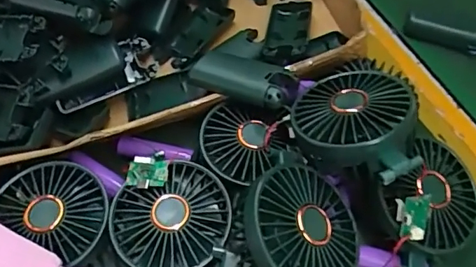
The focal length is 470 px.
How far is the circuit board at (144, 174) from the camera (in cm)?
35.5
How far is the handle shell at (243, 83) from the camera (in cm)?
40.9
